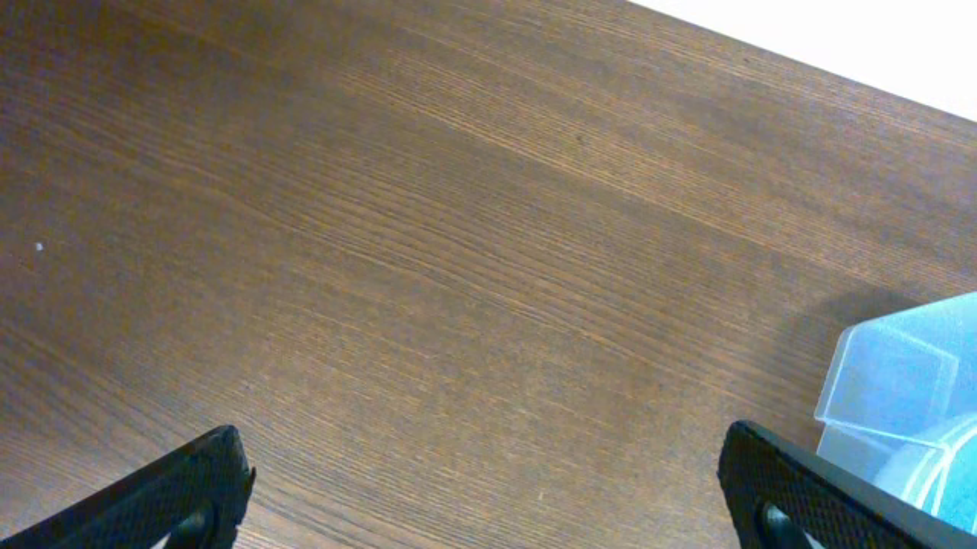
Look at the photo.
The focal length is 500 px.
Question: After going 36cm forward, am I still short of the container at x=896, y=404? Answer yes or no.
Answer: no

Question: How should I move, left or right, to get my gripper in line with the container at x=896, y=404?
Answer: right

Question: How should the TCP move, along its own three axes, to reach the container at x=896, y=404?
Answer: right by 25.4cm, down by 13.5cm and forward by 16.9cm

